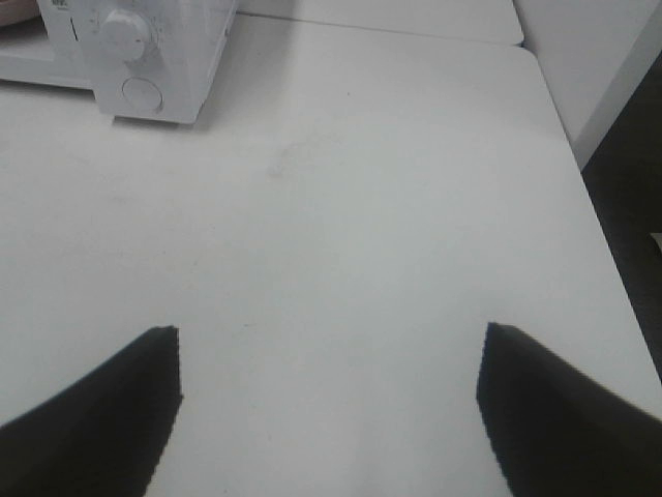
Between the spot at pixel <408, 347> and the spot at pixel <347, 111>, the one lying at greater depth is the spot at pixel <347, 111>.
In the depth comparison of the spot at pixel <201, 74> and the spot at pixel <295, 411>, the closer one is the spot at pixel <295, 411>.
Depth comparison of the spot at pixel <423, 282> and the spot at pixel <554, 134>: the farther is the spot at pixel <554, 134>.
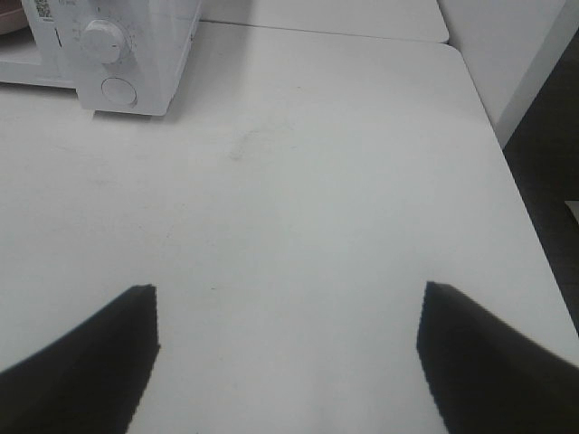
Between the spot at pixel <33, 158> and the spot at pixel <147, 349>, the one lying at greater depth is the spot at pixel <33, 158>.
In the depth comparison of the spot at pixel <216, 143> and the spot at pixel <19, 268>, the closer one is the spot at pixel <19, 268>.
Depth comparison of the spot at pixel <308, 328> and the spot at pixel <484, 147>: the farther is the spot at pixel <484, 147>.
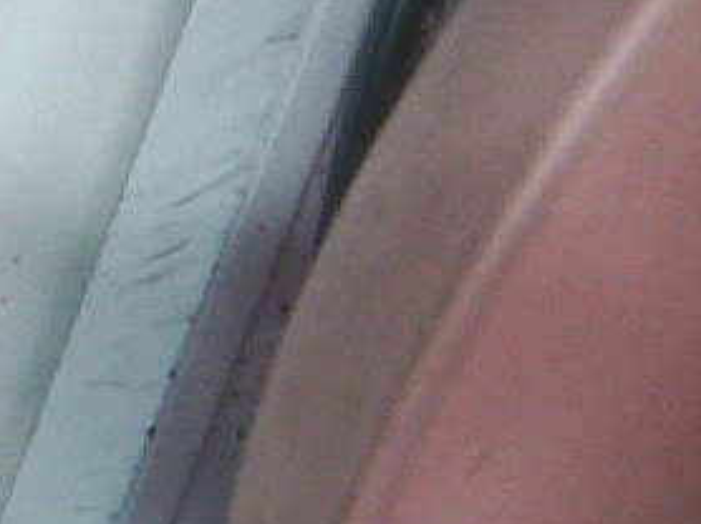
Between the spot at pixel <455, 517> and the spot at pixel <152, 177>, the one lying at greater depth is the spot at pixel <152, 177>.
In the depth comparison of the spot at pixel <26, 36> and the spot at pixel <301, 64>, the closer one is the spot at pixel <301, 64>.
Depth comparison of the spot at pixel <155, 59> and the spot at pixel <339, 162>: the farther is the spot at pixel <155, 59>.
